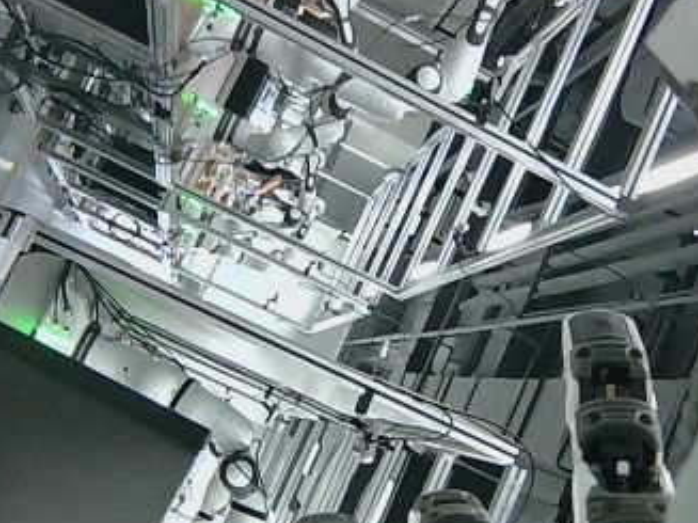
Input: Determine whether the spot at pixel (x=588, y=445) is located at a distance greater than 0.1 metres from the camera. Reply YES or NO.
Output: YES
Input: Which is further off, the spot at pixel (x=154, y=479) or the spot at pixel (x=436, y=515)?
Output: the spot at pixel (x=154, y=479)
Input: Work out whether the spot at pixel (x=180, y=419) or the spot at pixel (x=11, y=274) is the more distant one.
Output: the spot at pixel (x=11, y=274)
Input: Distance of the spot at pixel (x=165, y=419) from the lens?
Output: around 0.379 metres
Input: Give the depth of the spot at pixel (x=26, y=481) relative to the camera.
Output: around 0.423 metres
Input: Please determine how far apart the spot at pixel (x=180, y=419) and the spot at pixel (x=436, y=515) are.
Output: around 0.207 metres
